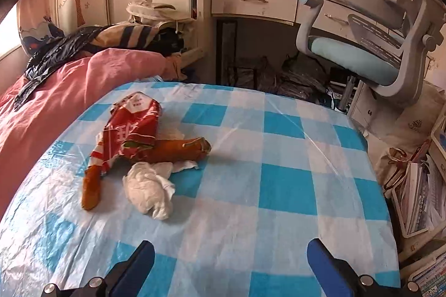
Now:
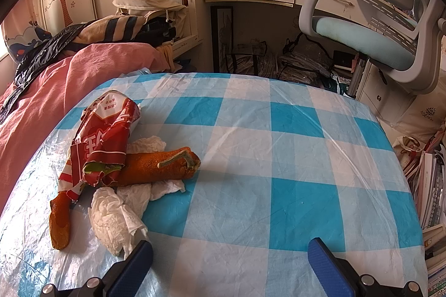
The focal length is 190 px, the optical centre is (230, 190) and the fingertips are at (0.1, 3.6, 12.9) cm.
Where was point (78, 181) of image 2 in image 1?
[108, 158]
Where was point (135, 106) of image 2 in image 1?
[159, 106]
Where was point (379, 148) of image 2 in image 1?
[351, 148]
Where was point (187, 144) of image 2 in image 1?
[202, 135]
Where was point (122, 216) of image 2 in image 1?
[158, 181]
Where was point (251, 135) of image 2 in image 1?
[248, 134]
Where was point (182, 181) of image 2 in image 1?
[195, 161]
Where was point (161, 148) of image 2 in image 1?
[181, 138]
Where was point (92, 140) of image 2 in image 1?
[123, 128]
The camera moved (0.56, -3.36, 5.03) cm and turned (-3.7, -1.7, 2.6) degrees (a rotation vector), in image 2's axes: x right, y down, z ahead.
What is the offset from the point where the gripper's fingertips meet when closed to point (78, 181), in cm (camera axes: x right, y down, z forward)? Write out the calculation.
Match in image 1: (108, 158)
Lens distortion: too large to triangulate
Depth by eye ≈ 13.6 cm
Right of the camera ≈ -14.4 cm
Down from the camera ≈ -0.8 cm
From the fingertips = (right, down, depth) - fingertips = (-14.4, -0.8, 13.6) - (0.1, 3.6, 12.9) = (-14.5, -4.4, 0.7) cm
Between the fingers? no
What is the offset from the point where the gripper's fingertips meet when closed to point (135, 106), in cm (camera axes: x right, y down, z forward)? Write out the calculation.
Match in image 1: (159, 106)
Lens distortion: too large to triangulate
Depth by eye ≈ 15.8 cm
Right of the camera ≈ -9.4 cm
Down from the camera ≈ -8.3 cm
From the fingertips = (right, down, depth) - fingertips = (-9.4, -8.3, 15.8) - (0.1, 3.6, 12.9) = (-9.5, -11.9, 2.9) cm
Between the fingers? no
